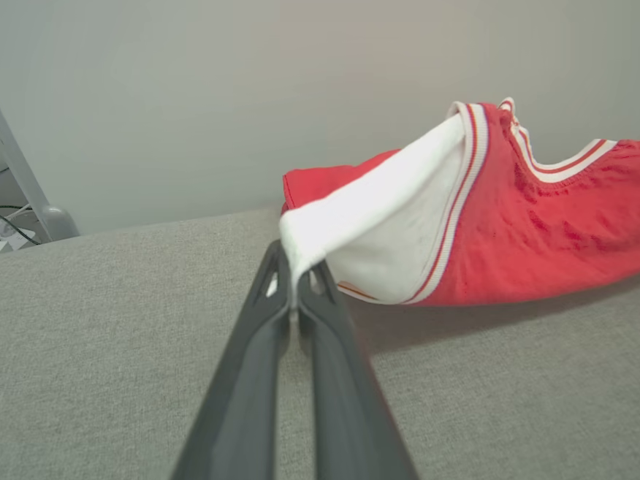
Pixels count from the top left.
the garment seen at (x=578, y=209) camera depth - 27 centimeters.
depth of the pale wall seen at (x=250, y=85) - 48 centimeters.
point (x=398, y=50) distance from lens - 50 centimeters.
